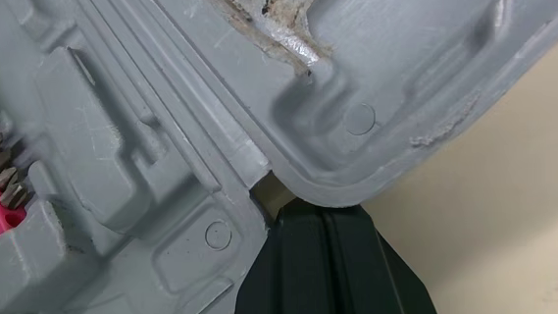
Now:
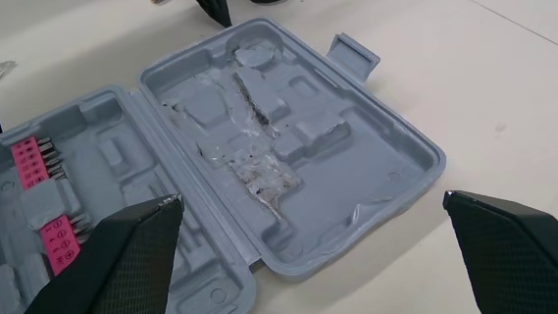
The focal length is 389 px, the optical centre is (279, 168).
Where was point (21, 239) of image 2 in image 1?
out of view
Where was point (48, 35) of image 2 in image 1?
out of view
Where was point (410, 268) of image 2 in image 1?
out of view
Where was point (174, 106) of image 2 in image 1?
out of view
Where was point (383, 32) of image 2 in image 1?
out of view
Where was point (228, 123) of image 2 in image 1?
out of view
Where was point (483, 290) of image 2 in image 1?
on the gripper
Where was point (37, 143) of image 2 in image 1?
out of view
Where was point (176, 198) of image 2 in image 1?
on the gripper
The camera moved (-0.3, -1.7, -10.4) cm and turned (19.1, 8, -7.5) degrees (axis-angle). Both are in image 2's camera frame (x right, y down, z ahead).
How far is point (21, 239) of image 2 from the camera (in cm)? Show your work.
In image 1: out of view, so can't triangulate
Depth by eye: about 22.5 cm
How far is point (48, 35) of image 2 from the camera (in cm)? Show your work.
In image 1: out of view, so can't triangulate
Depth by eye: about 36.7 cm
